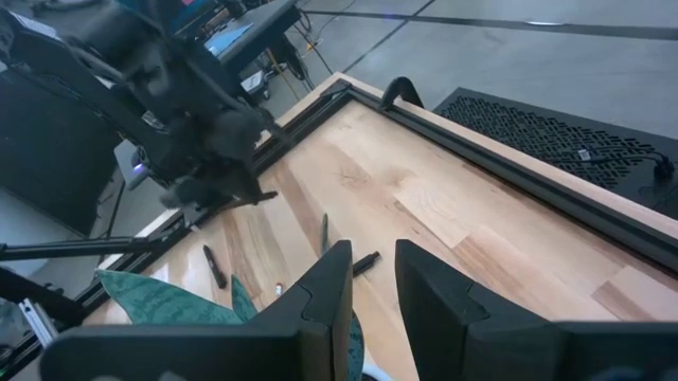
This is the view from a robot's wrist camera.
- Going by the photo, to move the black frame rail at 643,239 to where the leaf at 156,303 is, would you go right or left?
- left
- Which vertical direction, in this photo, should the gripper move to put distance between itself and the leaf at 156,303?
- up
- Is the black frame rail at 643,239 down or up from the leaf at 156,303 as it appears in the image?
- up
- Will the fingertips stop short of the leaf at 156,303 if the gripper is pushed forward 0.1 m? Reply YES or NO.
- NO
